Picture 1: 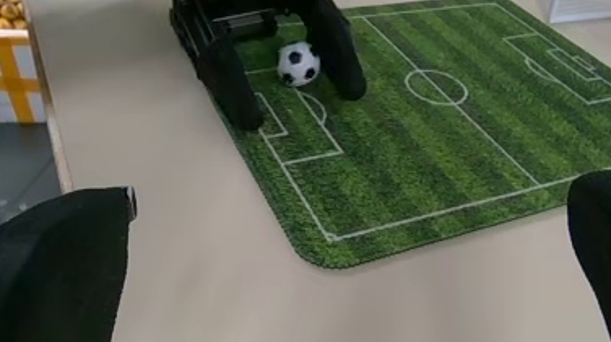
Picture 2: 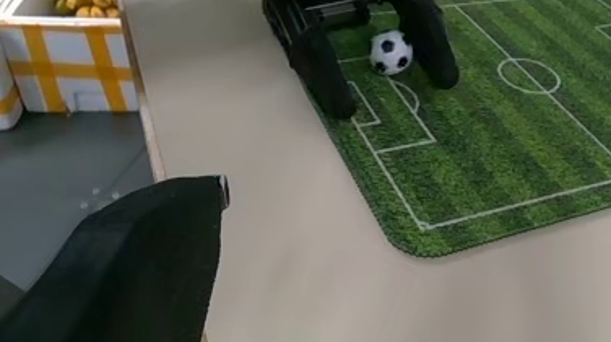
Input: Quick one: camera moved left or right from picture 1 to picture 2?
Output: left
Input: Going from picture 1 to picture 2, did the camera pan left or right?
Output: left
